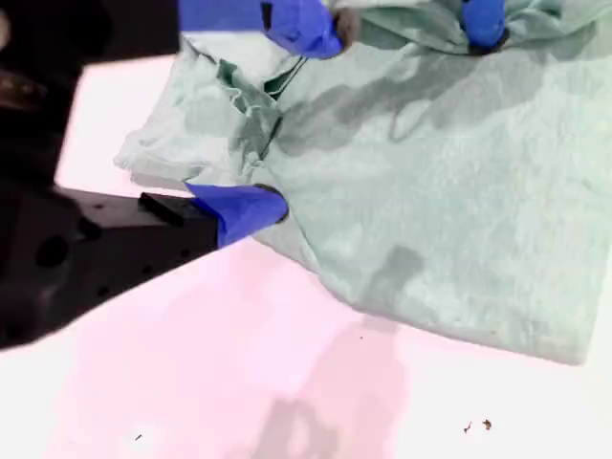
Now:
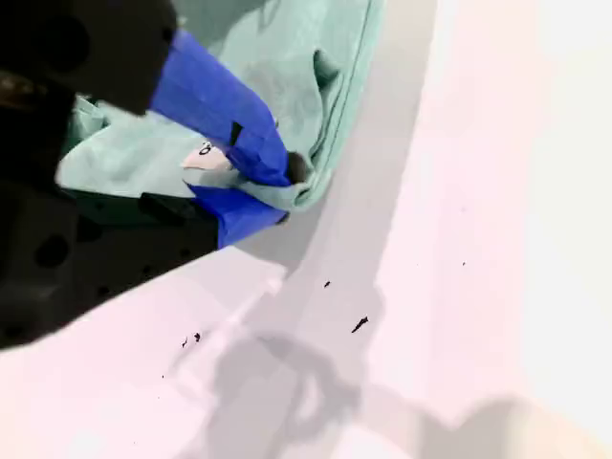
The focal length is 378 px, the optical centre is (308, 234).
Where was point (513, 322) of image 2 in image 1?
out of view
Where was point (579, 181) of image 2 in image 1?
out of view
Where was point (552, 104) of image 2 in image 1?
out of view
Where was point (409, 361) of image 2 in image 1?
out of view
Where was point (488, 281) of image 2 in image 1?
out of view
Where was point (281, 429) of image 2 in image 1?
out of view
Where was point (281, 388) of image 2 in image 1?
out of view
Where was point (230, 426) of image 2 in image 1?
out of view
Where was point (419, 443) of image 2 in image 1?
out of view
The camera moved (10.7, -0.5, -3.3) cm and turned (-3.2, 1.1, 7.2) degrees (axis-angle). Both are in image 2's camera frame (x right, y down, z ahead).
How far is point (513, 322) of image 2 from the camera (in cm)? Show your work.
Same point in image 1: out of view, so can't triangulate
Depth: about 11.2 cm
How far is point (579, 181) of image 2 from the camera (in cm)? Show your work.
Same point in image 1: out of view, so can't triangulate
Depth: about 11.2 cm
